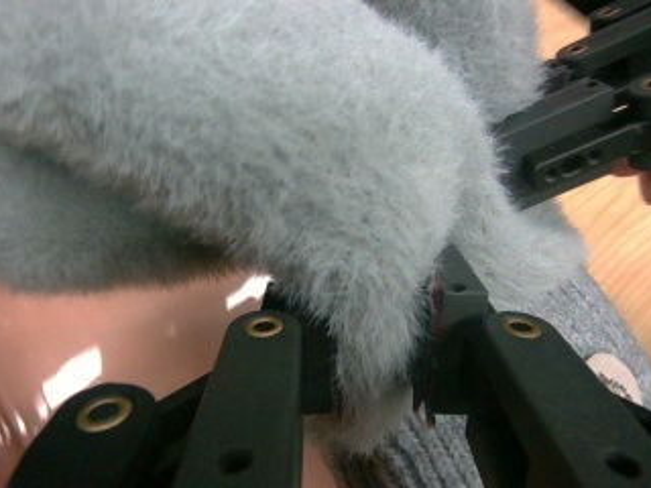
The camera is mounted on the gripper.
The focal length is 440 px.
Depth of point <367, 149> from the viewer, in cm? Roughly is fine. Around 8 centimetres.
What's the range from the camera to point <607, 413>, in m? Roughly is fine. Around 0.05 metres.
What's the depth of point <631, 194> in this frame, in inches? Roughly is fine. Around 15 inches.
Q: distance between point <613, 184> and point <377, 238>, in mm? Around 389 millimetres.
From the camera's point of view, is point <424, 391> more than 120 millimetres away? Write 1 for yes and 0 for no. 0
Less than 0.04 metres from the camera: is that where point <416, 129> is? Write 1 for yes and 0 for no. 0
